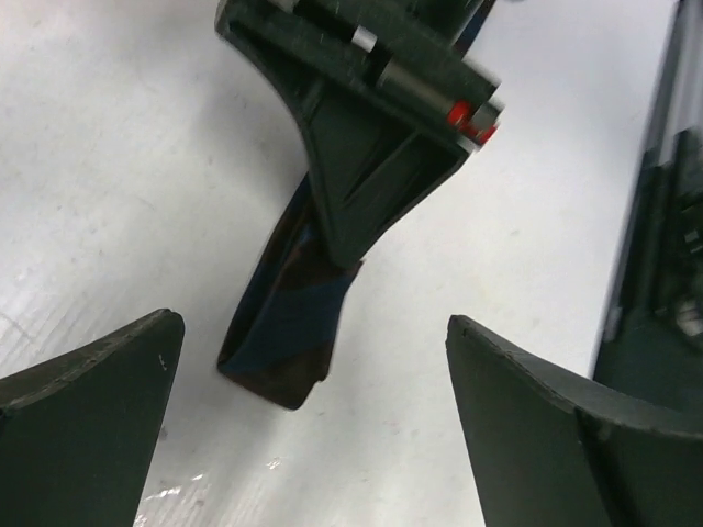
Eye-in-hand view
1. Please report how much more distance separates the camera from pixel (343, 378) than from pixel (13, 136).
It's 0.049 m farther away.
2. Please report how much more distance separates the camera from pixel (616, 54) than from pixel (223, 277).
It's 0.206 m farther away.
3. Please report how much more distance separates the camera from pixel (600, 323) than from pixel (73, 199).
It's 0.146 m farther away.
